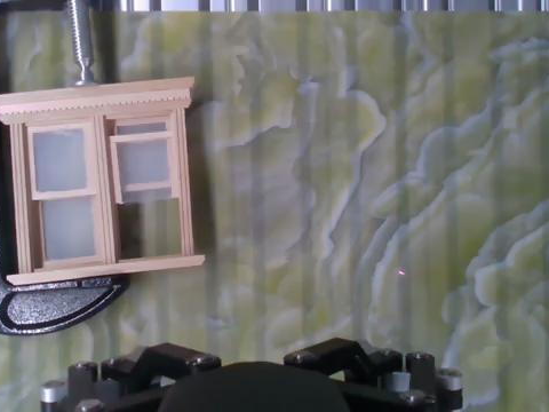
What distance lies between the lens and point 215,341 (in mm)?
419

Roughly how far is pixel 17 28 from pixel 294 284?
0.995ft

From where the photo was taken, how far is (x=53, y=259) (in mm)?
398

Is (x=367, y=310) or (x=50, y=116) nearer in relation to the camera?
(x=50, y=116)

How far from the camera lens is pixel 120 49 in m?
0.415

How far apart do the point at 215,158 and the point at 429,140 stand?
176 millimetres

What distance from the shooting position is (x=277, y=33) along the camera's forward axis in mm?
422

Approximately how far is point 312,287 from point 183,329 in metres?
0.110

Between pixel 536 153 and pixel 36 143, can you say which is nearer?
pixel 36 143

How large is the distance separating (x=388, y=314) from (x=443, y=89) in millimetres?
189

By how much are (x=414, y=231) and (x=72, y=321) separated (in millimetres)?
280

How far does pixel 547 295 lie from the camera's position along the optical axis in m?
0.432

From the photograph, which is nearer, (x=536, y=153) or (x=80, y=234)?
(x=80, y=234)

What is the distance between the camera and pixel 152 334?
1.369ft

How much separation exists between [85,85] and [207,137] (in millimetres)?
101

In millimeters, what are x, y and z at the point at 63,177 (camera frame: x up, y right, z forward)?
(22, -165, 401)

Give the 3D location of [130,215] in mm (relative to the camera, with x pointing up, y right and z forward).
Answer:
(-8, -116, 413)

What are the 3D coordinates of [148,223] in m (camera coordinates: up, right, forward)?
(-0.014, -0.102, 0.415)

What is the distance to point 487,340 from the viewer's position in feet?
1.411

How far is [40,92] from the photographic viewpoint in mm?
386

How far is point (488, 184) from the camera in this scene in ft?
1.410
